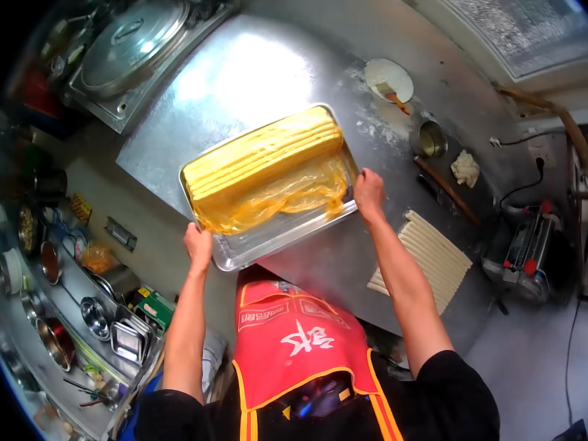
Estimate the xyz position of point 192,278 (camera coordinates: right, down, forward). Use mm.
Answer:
(-234, 130, 467)

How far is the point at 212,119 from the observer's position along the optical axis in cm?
61.1

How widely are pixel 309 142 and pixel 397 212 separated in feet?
1.19

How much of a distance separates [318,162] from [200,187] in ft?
1.09

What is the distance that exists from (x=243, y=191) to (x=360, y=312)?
55.2 centimetres

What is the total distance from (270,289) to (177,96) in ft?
2.24

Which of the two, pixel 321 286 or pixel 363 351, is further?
pixel 321 286

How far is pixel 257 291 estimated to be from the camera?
0.60 metres

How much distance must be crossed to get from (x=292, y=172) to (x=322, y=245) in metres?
0.26

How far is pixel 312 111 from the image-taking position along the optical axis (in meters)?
0.59

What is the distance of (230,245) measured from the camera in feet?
2.10

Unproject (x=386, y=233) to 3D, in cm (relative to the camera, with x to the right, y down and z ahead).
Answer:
(20.5, 2.8, 47.2)

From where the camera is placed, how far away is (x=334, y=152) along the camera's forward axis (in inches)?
24.61

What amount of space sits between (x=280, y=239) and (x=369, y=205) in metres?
0.26

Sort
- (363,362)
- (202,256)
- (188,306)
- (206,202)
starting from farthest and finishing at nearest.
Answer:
(206,202) > (202,256) > (188,306) > (363,362)

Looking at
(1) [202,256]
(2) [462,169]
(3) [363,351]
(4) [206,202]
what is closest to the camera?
(3) [363,351]

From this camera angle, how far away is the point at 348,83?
0.64m

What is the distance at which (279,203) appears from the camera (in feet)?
2.07

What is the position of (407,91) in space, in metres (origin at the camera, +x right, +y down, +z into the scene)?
(0.357, -0.430, 0.581)

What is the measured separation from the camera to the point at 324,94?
646 mm

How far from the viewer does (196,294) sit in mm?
451

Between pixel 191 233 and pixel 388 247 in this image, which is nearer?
pixel 388 247

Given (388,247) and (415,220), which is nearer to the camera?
(388,247)
